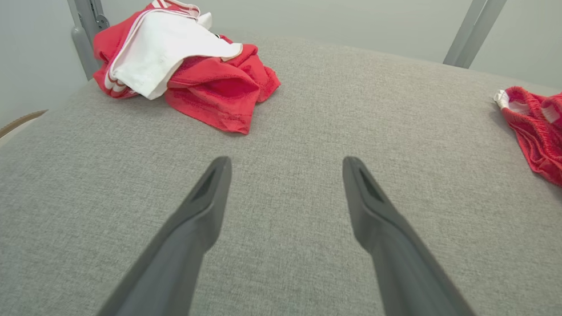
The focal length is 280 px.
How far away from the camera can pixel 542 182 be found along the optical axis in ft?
0.79

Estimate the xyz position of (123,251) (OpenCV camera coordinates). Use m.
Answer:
(-0.097, 0.058, 0.170)

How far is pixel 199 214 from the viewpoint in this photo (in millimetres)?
78

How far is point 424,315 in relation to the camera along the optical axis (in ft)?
0.18

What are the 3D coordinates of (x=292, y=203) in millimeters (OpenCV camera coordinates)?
(8, 33, 202)

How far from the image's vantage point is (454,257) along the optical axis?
0.19 m

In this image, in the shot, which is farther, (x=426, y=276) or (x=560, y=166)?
(x=560, y=166)

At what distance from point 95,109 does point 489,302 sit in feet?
1.15

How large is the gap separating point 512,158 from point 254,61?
26.5 centimetres

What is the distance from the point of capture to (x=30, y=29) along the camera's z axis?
0.54 m

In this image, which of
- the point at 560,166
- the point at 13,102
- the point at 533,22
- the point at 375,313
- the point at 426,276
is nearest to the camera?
the point at 426,276

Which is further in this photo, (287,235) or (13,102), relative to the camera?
(13,102)

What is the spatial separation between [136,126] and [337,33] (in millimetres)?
633

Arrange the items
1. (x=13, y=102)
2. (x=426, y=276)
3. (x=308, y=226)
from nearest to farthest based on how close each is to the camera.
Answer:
1. (x=426, y=276)
2. (x=308, y=226)
3. (x=13, y=102)

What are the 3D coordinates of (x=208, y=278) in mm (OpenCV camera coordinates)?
(-43, 72, 167)

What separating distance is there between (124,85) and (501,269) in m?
0.34

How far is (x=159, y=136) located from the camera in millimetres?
237

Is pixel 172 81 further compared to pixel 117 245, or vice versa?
pixel 172 81

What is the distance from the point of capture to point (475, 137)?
276mm

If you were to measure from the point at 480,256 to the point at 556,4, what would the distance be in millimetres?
780

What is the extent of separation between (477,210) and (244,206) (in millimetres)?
177

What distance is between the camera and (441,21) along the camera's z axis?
0.67m

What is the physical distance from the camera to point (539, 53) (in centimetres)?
68.4
